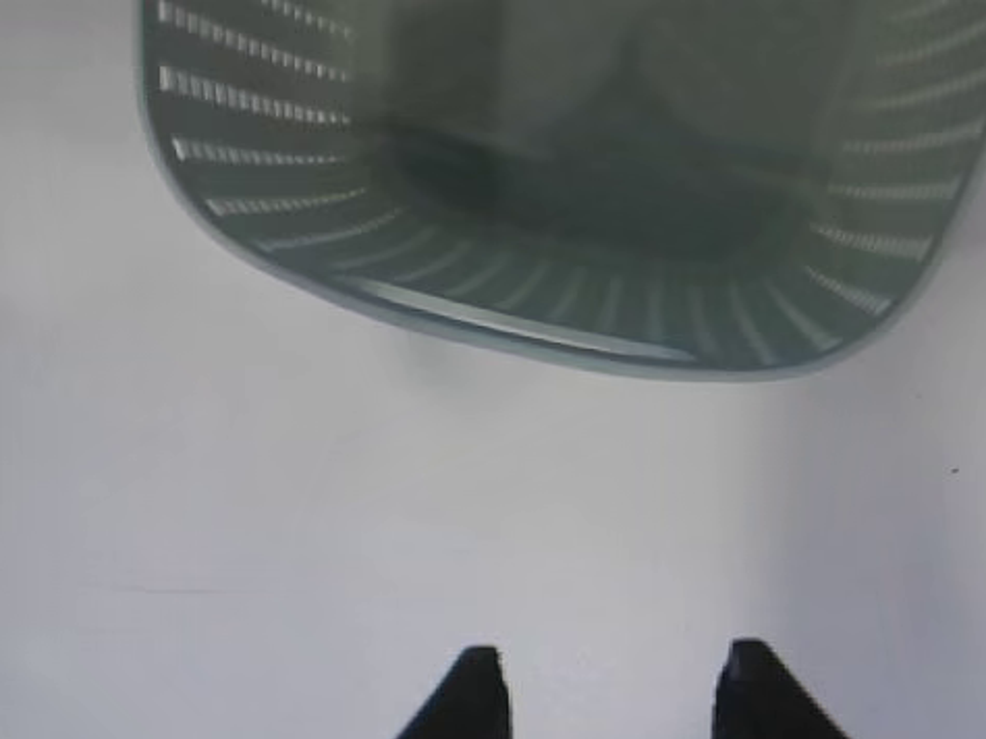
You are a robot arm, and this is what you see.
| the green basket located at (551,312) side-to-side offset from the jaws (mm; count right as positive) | -9 |
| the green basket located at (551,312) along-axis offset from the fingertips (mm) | 110 |
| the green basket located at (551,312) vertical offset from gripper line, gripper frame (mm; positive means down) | -12 |
